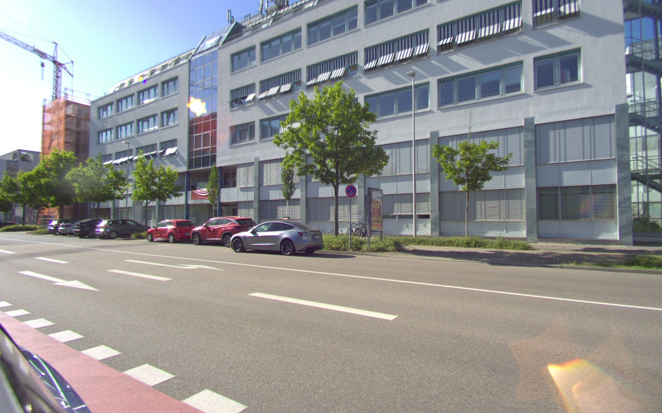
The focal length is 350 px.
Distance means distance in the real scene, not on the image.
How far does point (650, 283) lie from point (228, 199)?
30.9 m

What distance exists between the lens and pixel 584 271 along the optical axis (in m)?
10.3

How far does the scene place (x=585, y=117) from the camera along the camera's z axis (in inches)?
722

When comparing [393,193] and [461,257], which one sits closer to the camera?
[461,257]

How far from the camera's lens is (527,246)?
53.0 ft

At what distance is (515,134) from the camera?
2014 centimetres

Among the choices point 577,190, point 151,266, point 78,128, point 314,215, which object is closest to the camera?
point 151,266

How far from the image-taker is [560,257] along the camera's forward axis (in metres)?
13.4

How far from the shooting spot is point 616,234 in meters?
17.8

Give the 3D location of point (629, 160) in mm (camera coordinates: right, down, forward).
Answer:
(14734, -2202, 17304)

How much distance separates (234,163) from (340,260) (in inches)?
905

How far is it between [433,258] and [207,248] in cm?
1227

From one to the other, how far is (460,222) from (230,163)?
21954 mm

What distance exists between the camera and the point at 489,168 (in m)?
17.5

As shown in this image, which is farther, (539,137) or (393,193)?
(393,193)

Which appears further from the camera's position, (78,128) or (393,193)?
(78,128)

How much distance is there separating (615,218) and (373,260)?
13680 millimetres

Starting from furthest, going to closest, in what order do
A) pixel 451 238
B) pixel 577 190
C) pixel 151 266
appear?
pixel 451 238 → pixel 577 190 → pixel 151 266

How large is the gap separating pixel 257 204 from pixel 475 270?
77.5 ft

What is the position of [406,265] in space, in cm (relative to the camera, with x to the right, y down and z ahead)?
(252, 192, 1168)

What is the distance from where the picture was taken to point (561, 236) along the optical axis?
18969mm

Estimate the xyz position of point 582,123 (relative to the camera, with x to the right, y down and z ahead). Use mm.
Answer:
(13275, -4268, 18418)

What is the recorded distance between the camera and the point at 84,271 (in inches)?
395
